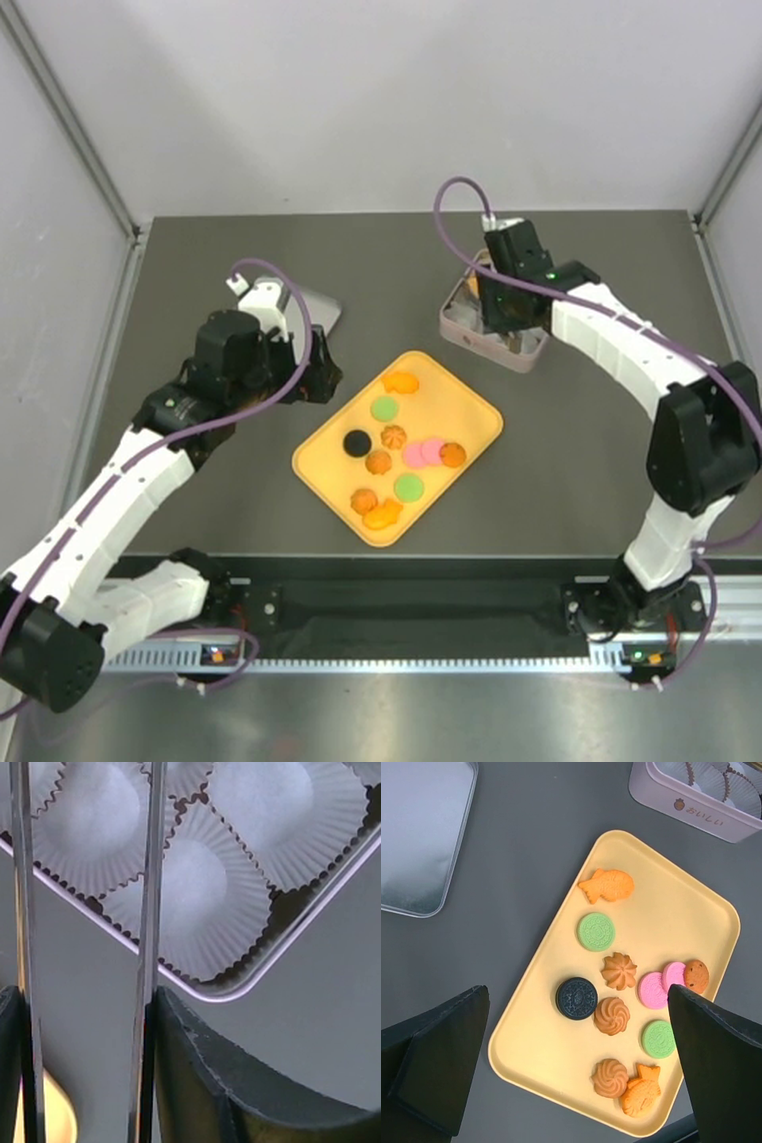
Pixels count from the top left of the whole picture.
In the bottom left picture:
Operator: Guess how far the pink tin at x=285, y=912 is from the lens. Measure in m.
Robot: 0.241 metres
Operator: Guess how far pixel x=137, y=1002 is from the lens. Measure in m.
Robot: 0.257 metres
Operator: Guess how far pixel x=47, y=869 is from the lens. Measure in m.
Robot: 0.218 metres
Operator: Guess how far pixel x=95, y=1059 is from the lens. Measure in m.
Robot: 0.280 metres
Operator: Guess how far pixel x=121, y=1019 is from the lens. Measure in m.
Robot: 0.277 metres
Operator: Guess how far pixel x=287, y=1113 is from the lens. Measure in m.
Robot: 0.069 metres
